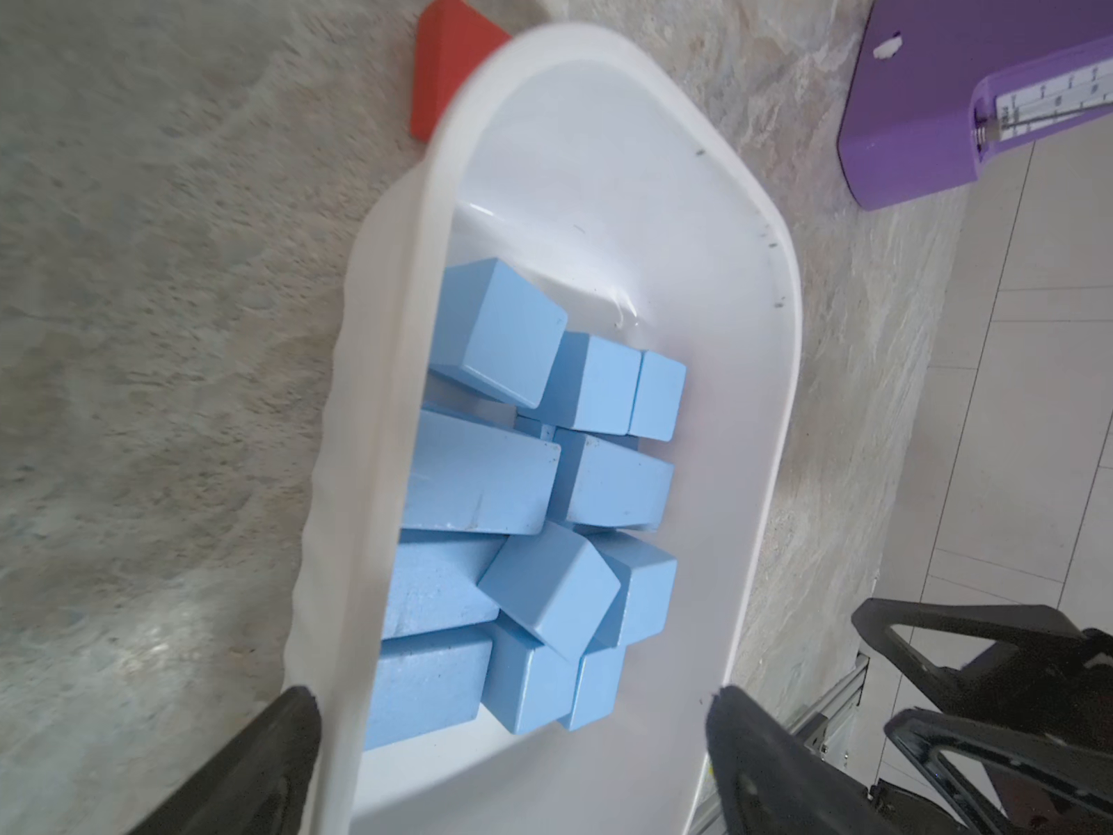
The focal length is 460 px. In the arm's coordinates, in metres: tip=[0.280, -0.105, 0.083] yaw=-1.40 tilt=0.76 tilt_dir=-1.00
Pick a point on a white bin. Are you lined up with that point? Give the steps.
White bin: pixel (579, 175)
Where the gripper would land if lowered vertically: (401, 602)
Gap right in the picture: about 0.049 m
Gap up in the picture: about 0.109 m
Picture right, in the arm's axes = (cos(yaw), sin(yaw)) = (cos(-1.40), sin(-1.40)) = (0.170, -0.985)
Picture up, in the arm's axes = (-sin(yaw), cos(yaw)) = (0.985, 0.170)
Move = gap right * picture right + gap up * picture up = 0.049 * (0.170, -0.985) + 0.109 * (0.985, 0.170) = (0.116, -0.030) m
Target = tip + move = (0.280, -0.105) + (0.116, -0.030) = (0.396, -0.135) m
Distance to move = sqrt(0.116^2 + (-0.030)^2) = 0.120 m
Lined up (within 0.02 m)? 0.120 >= 0.02, so no
